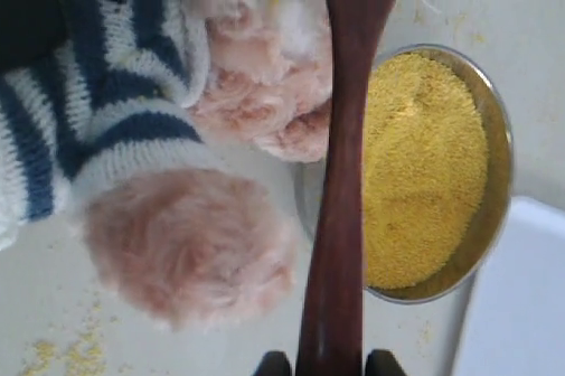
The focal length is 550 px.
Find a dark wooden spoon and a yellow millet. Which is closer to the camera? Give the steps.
Dark wooden spoon: pixel (328, 369), depth: about 10.3 cm
Yellow millet: pixel (425, 139), depth: about 32.1 cm
Depths: 10.3 < 32.1
Closer: dark wooden spoon
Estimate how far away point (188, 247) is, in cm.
12.4
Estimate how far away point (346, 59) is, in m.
0.117
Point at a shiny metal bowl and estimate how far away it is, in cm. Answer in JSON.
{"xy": [485, 226], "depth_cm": 34.1}
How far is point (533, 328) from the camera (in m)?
0.477
